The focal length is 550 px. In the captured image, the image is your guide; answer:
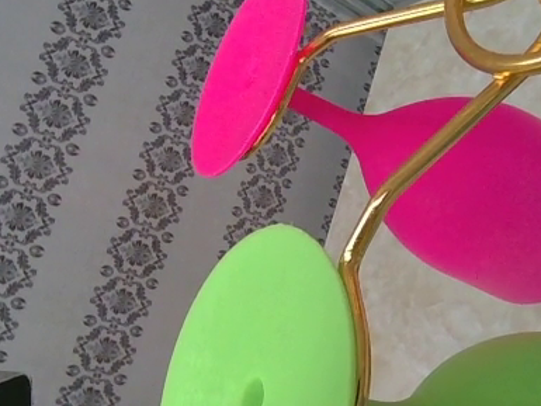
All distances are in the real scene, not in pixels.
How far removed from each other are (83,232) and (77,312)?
0.092 meters

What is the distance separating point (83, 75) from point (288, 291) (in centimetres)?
59.5

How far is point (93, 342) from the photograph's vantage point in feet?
2.109

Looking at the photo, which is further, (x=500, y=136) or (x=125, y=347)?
(x=125, y=347)

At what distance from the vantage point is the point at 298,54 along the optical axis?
16.2cm

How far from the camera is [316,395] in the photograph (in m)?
0.095

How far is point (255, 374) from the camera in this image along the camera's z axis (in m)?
0.116

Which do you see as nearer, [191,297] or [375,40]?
[191,297]

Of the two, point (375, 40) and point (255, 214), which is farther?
point (375, 40)

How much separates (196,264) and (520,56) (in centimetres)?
62.5

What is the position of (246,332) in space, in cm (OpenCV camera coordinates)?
(-0.5, 2.9, 12.3)

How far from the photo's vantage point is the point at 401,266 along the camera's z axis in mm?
555

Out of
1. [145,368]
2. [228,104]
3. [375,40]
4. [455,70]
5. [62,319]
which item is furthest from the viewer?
[375,40]

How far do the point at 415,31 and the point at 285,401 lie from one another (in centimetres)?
65.5

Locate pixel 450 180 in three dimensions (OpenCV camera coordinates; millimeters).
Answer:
(69, -9, 209)

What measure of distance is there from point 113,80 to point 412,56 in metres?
0.353

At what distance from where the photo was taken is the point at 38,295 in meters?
0.618

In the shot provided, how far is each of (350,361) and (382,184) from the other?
0.114 ft

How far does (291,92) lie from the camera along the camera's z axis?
0.534 feet

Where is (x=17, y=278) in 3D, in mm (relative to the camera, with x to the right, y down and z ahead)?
(-275, 83, 609)

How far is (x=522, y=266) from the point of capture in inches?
8.91

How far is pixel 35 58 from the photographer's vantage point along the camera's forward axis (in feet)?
2.039

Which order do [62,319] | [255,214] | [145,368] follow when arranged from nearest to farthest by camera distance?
[62,319]
[145,368]
[255,214]
